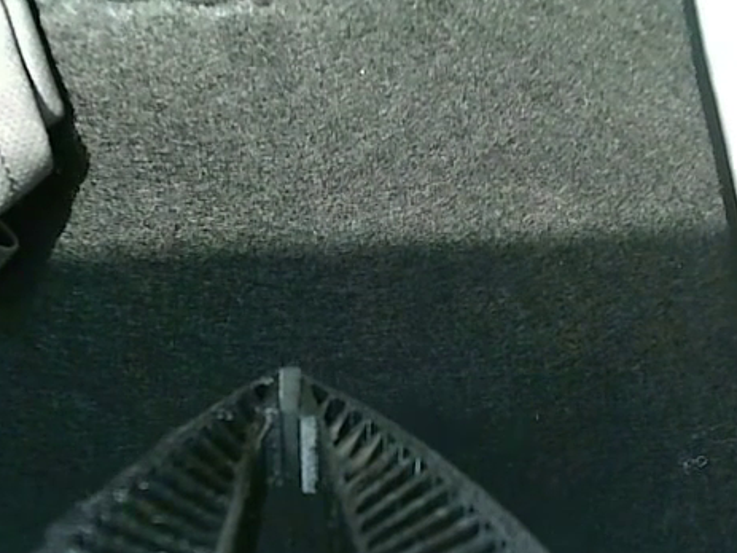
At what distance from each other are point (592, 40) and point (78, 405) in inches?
6.41

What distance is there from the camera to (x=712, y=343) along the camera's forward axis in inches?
7.72

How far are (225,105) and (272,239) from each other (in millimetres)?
35

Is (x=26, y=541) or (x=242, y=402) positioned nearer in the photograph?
(x=242, y=402)

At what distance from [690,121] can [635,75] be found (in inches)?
0.71

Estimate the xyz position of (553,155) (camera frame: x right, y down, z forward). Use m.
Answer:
(0.046, -0.030, 0.181)

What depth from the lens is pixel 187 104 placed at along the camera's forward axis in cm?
17.6

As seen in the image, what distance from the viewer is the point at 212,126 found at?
17.8cm

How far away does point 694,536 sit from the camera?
0.211 meters

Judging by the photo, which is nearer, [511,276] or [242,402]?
[242,402]

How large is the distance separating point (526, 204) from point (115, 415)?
124mm

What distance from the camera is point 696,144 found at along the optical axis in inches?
7.12

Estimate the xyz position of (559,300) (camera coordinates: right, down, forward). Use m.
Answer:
(0.050, 0.006, 0.192)

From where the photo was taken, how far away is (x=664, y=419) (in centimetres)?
20.2

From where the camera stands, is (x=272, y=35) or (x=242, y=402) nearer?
(x=242, y=402)

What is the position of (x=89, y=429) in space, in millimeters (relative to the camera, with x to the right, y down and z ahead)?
(-77, 42, 200)

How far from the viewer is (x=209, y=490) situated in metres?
0.098

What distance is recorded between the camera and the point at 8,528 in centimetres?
20.8

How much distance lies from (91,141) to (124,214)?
19mm

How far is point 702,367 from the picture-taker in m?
0.198
